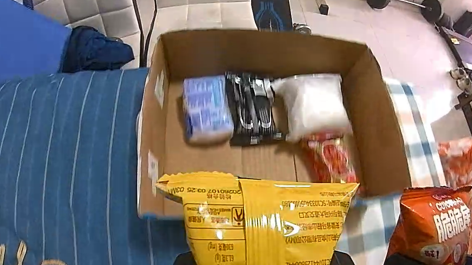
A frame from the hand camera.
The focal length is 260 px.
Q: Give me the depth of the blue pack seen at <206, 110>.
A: 35.0 cm.
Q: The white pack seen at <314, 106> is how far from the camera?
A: 36.3 cm.
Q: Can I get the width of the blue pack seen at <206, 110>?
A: 6.4 cm.
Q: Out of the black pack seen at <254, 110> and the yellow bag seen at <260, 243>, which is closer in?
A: The yellow bag.
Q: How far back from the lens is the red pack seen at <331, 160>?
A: 36.6 cm.
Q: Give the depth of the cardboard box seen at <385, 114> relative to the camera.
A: 34.4 cm.
